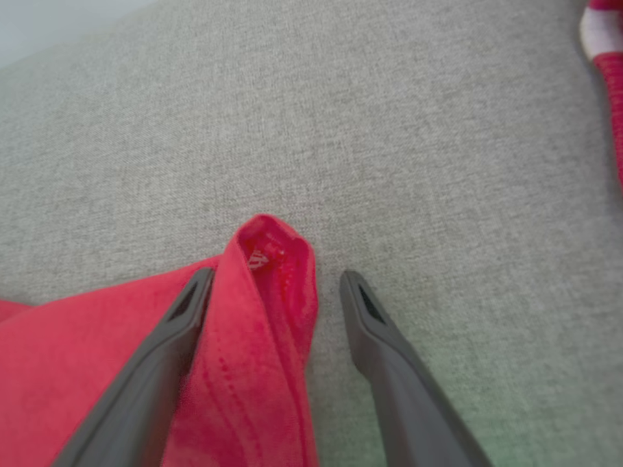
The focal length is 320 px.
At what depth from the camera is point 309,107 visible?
0.402ft

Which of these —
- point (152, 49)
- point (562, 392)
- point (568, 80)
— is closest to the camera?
point (562, 392)

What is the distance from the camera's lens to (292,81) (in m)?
0.129

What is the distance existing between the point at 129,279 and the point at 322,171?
7.8cm

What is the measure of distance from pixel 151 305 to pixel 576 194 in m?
0.132

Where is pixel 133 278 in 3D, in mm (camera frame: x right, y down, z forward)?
(-63, 16, 108)

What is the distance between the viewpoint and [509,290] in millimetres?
92

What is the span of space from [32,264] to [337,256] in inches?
4.86

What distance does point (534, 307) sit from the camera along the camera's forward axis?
8.9 centimetres

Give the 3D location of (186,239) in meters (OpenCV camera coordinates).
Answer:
(-0.044, 0.002, 0.111)

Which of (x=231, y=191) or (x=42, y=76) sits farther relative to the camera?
(x=42, y=76)

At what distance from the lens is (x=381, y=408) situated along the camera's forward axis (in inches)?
2.88

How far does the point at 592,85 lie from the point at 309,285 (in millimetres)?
113

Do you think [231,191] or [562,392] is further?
[231,191]

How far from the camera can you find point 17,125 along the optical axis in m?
0.160

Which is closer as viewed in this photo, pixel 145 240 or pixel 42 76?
pixel 145 240

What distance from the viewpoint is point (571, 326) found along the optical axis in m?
0.087

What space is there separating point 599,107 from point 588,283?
0.058m

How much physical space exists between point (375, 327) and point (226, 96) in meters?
0.110

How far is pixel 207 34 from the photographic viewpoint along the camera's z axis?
155mm

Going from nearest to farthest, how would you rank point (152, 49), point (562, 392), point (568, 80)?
point (562, 392), point (568, 80), point (152, 49)

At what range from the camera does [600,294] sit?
89mm

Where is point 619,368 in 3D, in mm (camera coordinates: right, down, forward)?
(76, 34, 83)
